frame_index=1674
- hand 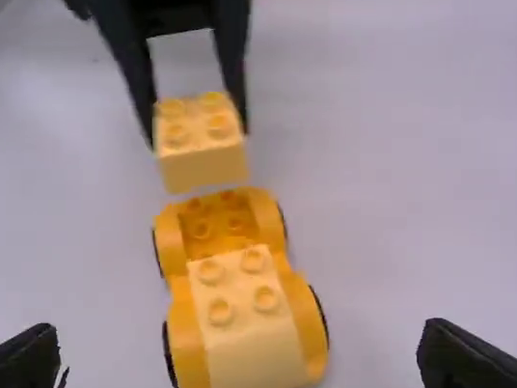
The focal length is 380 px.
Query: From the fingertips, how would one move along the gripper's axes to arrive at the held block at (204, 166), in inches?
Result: Move the gripper 0.5in left, 1.0in up and 2.4in forward.
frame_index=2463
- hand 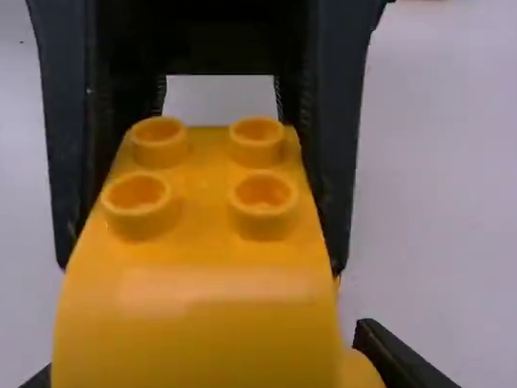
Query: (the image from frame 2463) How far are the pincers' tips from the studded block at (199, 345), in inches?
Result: Estimated at 2.1in.
